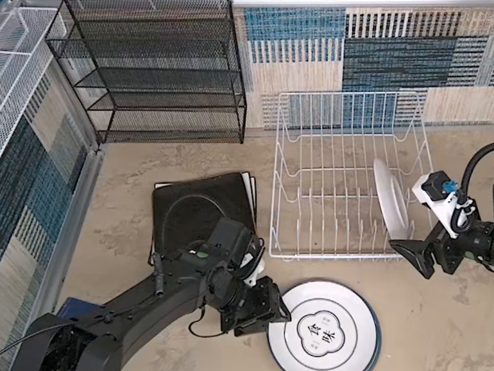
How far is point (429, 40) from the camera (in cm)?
108.0
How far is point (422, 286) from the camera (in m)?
0.959
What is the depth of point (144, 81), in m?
1.145
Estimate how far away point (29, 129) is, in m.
0.999
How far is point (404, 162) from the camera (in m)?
1.129
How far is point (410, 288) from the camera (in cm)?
96.0
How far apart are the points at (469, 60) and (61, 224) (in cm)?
101.1
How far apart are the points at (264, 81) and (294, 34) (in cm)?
14.5
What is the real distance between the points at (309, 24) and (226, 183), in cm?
39.0
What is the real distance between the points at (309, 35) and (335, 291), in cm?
54.7
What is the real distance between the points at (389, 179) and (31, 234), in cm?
73.5
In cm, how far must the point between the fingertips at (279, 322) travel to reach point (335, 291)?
12.3
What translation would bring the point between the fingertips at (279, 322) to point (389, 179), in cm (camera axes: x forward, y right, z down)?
7.1, 20.7, -25.4
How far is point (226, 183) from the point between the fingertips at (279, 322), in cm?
35.6
